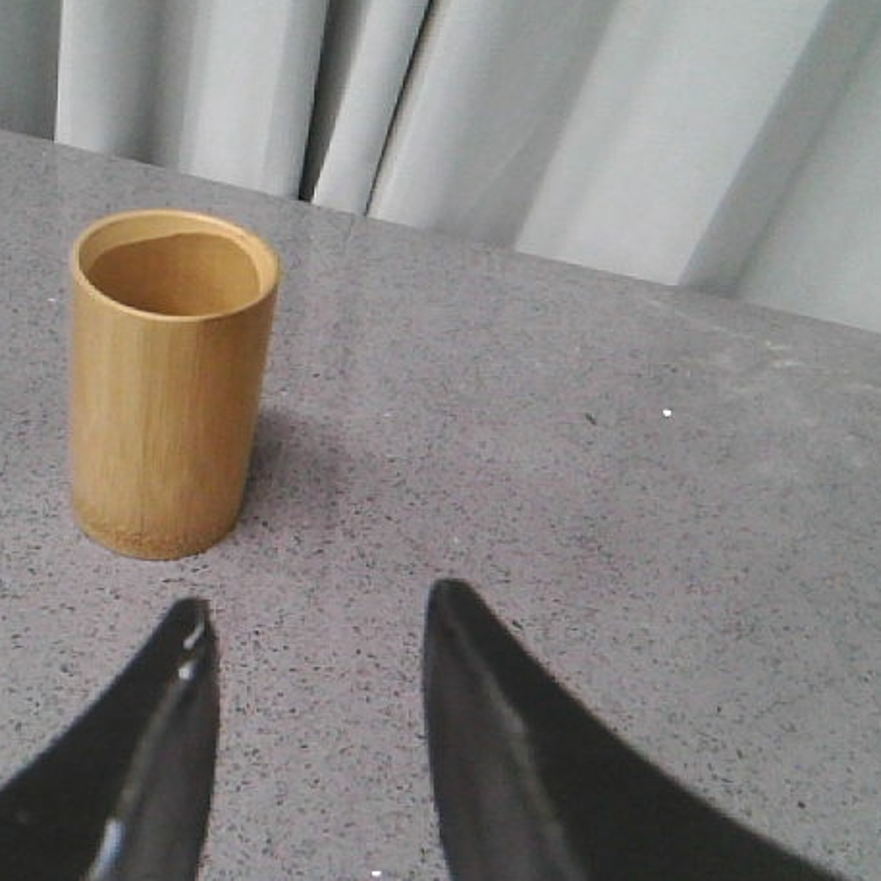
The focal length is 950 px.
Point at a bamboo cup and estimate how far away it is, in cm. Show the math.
Position in the image: (172, 288)
Opposite edges: (175, 211), (175, 556)
Size in pixels = 556 - 211 = 345 px
Real size ≈ 14.7 cm
Distance = focal length * real size / size in pixels = 950 * 14.7 / 345 = 40.5 cm
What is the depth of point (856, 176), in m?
0.641
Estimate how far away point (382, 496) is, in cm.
47.1
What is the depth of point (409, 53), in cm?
63.4
